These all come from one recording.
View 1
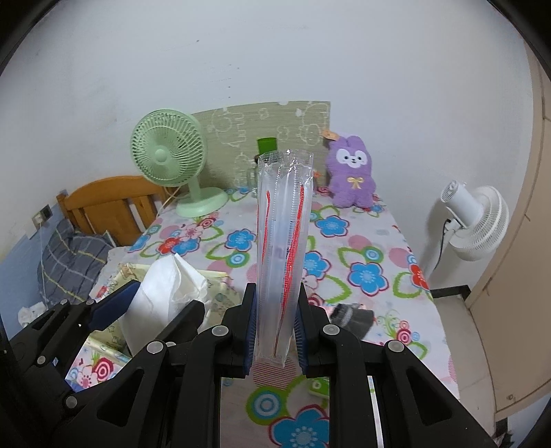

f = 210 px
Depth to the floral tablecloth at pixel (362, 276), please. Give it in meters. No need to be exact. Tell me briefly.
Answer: It's roughly 0.36 m from the lens.
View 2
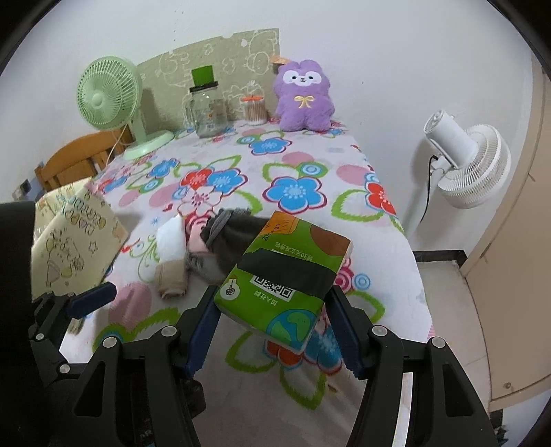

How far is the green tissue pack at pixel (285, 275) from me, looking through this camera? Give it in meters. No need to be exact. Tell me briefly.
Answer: Roughly 0.11 m from the viewpoint.
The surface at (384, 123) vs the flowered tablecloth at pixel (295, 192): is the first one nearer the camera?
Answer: no
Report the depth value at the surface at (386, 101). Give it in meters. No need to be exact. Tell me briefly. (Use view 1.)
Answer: It's 0.48 m away.
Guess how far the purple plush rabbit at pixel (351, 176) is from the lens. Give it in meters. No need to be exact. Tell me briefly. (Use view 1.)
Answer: It's about 0.53 m away.
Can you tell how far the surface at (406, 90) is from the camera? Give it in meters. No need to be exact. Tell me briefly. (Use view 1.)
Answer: About 0.44 m from the camera.
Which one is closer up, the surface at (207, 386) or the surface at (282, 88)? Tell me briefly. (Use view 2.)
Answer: It looks like the surface at (207, 386) is nearer.
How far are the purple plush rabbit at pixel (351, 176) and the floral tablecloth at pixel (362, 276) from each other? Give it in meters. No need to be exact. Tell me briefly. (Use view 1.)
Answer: roughly 0.29 m
